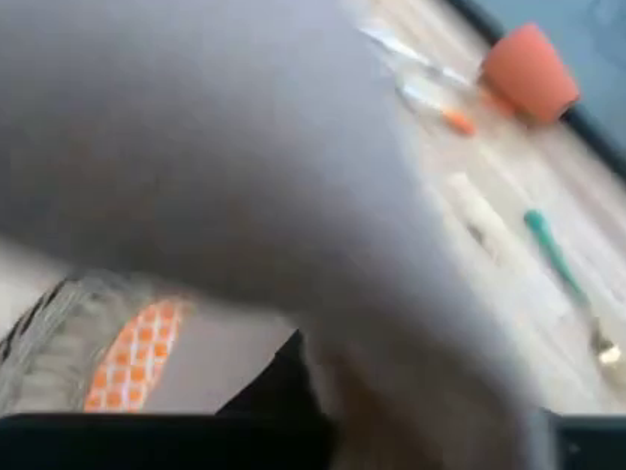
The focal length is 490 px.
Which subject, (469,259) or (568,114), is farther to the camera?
(568,114)

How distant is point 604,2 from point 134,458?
3.019 m

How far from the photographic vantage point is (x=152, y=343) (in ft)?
1.168

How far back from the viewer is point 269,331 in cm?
39.0

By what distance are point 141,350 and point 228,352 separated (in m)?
0.064

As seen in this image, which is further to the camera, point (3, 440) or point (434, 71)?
point (434, 71)

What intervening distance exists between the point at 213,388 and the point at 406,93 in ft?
1.310

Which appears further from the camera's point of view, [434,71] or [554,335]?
[434,71]

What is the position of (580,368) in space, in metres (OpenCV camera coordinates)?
(0.241, 0.121, 0.441)

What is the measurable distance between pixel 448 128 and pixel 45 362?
18.23 inches

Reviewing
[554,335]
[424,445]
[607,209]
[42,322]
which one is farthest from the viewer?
[607,209]

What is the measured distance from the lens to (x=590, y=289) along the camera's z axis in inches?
19.26

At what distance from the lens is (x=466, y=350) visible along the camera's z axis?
0.067 m

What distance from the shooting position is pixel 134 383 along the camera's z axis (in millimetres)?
339

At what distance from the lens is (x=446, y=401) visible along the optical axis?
0.061 meters

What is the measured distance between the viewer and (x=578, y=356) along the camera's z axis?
1.468 ft

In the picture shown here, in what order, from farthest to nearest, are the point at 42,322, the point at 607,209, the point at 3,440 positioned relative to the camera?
the point at 607,209 > the point at 42,322 > the point at 3,440

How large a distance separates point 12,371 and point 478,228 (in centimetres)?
42.6

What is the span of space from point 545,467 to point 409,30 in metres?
0.673

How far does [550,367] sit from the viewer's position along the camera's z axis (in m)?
0.436

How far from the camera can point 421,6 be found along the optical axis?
67.1 cm

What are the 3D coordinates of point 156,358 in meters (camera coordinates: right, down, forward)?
(-0.115, 0.090, 0.353)

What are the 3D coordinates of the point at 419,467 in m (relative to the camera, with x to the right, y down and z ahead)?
(0.014, 0.031, 0.064)
